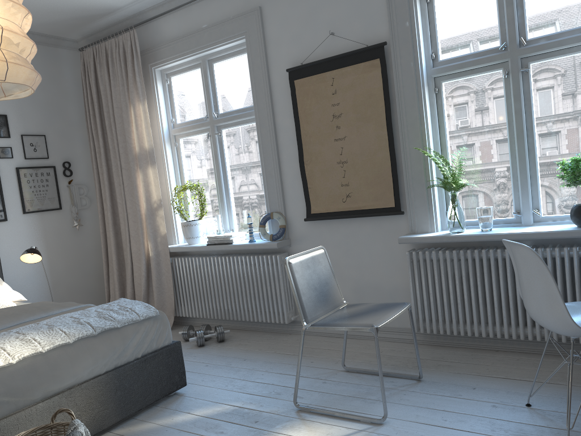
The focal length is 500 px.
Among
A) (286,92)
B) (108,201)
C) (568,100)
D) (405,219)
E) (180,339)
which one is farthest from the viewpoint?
(108,201)

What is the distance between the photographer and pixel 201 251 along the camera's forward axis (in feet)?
14.8

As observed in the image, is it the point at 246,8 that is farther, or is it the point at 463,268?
the point at 246,8

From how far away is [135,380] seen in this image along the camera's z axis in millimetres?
2763

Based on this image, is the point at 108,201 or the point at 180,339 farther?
the point at 108,201

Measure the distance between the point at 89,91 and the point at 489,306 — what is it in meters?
3.92

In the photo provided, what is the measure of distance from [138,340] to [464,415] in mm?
1730

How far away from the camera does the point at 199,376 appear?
10.8 ft

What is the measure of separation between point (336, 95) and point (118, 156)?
2178 mm

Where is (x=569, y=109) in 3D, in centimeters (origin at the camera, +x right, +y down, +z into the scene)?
(161, -68, 290)

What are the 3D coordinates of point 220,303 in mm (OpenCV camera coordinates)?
(-589, 645, 4263)

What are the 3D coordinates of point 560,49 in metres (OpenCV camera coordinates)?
(1.53, -1.01, 2.86)

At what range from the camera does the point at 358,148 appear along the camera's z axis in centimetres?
348

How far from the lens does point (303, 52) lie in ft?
12.0

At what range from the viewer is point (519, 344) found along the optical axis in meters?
3.08

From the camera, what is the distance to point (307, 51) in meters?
3.64

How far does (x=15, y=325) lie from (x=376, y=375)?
2.16m

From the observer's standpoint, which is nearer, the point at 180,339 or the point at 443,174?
the point at 443,174

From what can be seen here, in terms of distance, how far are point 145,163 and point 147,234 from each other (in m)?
0.64

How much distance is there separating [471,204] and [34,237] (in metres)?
3.74

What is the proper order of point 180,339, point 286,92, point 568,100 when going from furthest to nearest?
point 180,339 > point 286,92 > point 568,100

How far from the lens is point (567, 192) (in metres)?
2.96

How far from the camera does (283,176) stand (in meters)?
3.91
